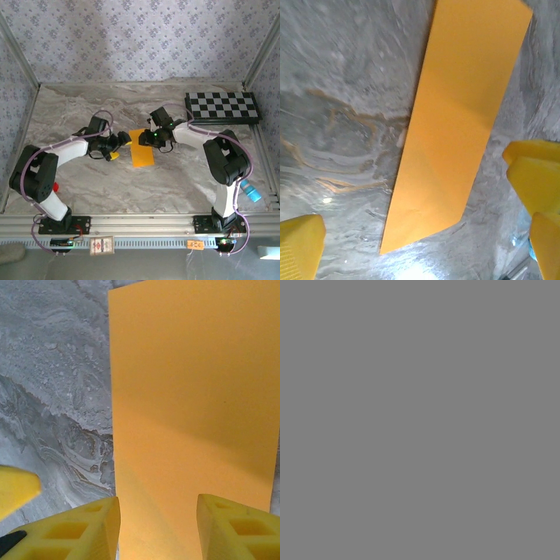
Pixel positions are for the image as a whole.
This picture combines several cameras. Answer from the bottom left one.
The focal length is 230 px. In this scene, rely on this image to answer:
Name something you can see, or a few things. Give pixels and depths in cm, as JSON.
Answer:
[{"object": "paper", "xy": [199, 396], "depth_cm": 11.9}]

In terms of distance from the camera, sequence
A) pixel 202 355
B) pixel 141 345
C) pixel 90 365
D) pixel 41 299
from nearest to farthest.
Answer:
pixel 202 355
pixel 141 345
pixel 90 365
pixel 41 299

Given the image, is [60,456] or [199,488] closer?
[199,488]

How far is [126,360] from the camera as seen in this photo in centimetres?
14.4

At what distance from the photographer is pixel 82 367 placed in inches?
6.61

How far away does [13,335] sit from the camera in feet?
0.699

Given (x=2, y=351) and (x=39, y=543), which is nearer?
(x=39, y=543)

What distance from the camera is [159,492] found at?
0.144 meters

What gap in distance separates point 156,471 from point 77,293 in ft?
0.432

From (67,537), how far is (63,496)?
0.467 ft

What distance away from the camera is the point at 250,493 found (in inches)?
4.36

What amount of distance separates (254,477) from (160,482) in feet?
0.184

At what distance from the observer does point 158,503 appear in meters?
0.146

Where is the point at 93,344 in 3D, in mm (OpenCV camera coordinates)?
(-31, -52, 158)

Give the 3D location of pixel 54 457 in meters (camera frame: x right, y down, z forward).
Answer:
(-0.075, 0.033, 0.205)

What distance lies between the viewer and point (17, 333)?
0.210m

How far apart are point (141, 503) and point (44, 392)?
0.123 metres

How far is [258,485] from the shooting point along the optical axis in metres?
0.108
